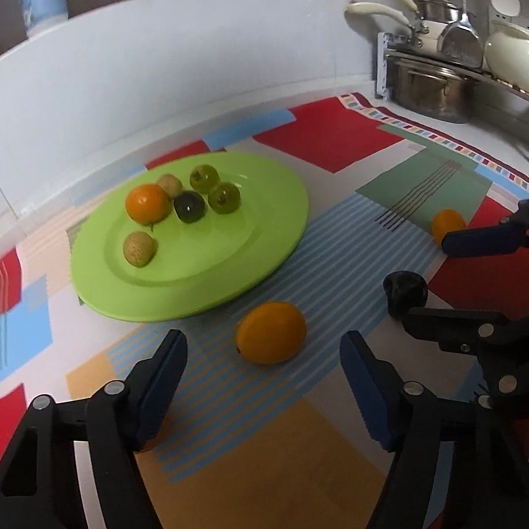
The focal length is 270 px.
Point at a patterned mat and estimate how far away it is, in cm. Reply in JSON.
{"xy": [266, 442], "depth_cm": 11.6}
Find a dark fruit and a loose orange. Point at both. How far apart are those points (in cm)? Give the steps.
Dark fruit: at (189, 207), depth ≈ 22.2 cm
Loose orange: at (271, 332), depth ≈ 13.2 cm
Difference in the image plane ≈ 10.5 cm
Depth difference = 22.2 − 13.2 = 9.0 cm
Distance = √(difference in the image plane² + depth difference²) = √(10.5² + 9.0²) = 13.8 cm
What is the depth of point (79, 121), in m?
0.241
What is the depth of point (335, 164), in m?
0.289
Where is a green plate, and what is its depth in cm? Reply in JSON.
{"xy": [221, 268], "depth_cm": 18.5}
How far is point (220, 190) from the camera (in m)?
0.223
